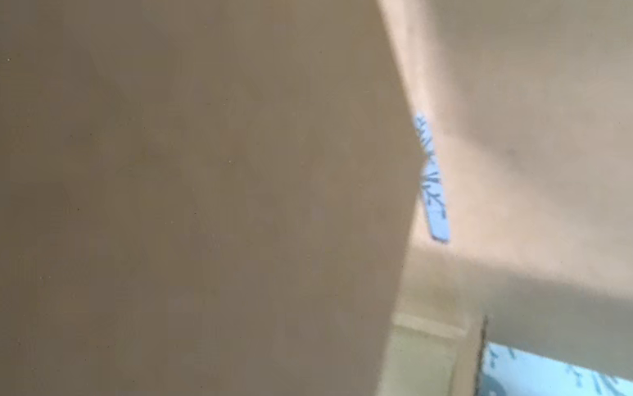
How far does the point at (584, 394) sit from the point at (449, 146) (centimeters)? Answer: 8.1 cm
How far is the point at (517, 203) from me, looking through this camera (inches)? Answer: 4.2 in
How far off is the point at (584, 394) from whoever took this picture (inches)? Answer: 5.7 in
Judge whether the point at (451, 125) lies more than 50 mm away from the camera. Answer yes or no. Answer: yes
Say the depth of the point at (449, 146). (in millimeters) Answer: 101 mm
